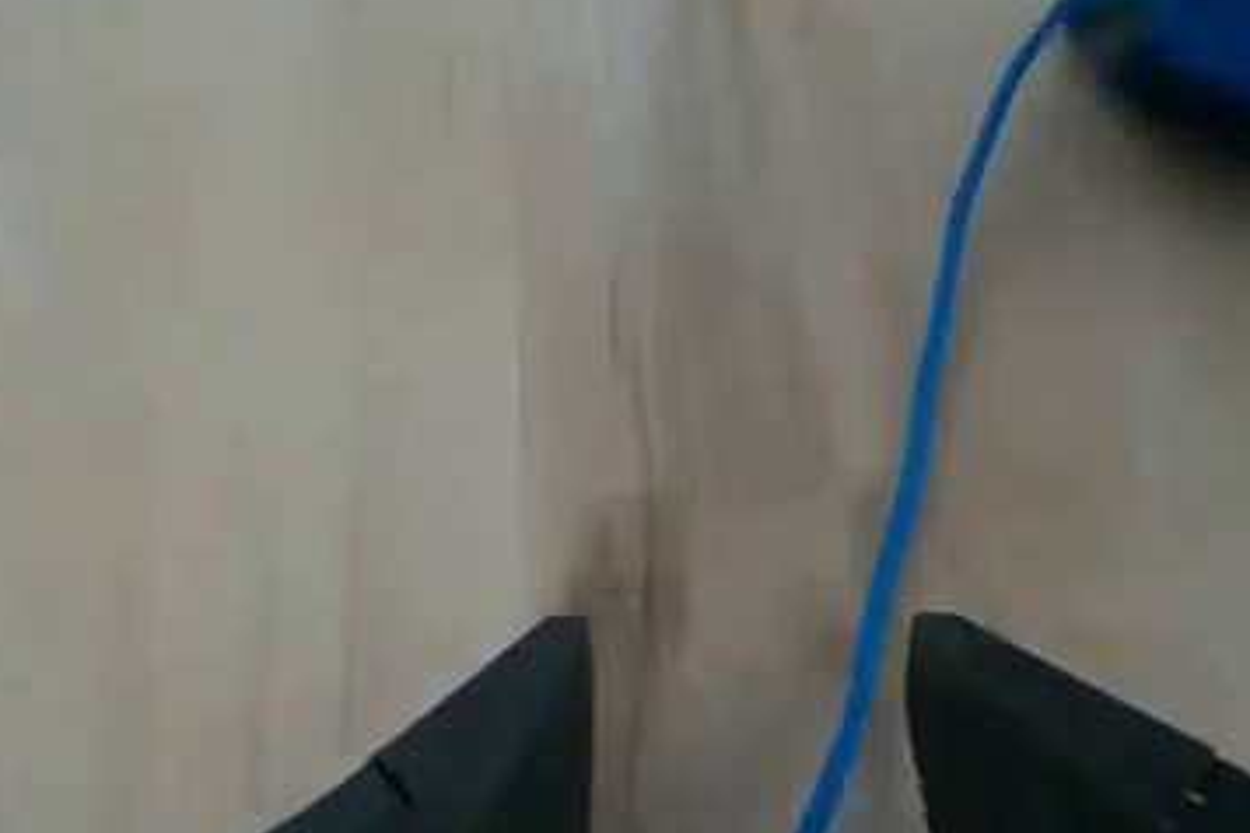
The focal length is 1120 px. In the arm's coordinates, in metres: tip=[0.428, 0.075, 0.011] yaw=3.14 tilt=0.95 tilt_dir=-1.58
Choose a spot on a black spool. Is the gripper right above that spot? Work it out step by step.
Black spool: at (1202, 106)
Where the gripper would land: (743, 731)
Gap right in the image ≈ 0.069 m
Gap up in the image ≈ 0.087 m
Image right, in the arm's axes = (cos(yaw), sin(yaw)) = (cos(3.14), sin(3.14)) = (-1.000, 0.002)
Image up, in the arm's axes = (-sin(yaw), cos(yaw)) = (-0.002, -1.000)
Move = gap right × image right + gap up × image up = 0.069 × (-1.000, 0.002) + 0.087 × (-0.002, -1.000) = (-0.069, -0.087) m
New position = tip + move = (0.428, 0.075) + (-0.069, -0.087) = (0.359, -0.012) m
Length of the move = √((-0.069)² + (-0.087)²) = 0.111 m
Lined up (within 0.02 m)? 0.111 ≥ 0.02, so no
